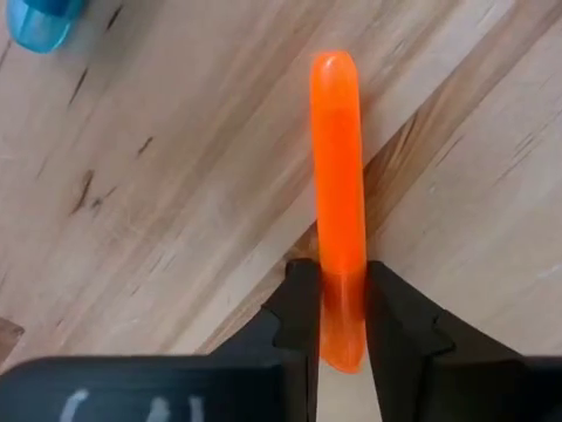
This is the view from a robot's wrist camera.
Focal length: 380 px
The estimated depth of pixel (327, 365) from the camera is 95mm.
As for pixel (335, 328) and pixel (547, 79), the farther away is pixel (335, 328).
The z-distance from the camera to pixel (350, 32) is 60mm.
From the lens, pixel (548, 69) is about 59mm away.
In camera coordinates, pixel (416, 220) has a depth of 73mm.
In this image, the depth of pixel (480, 41) is roughly 58mm.
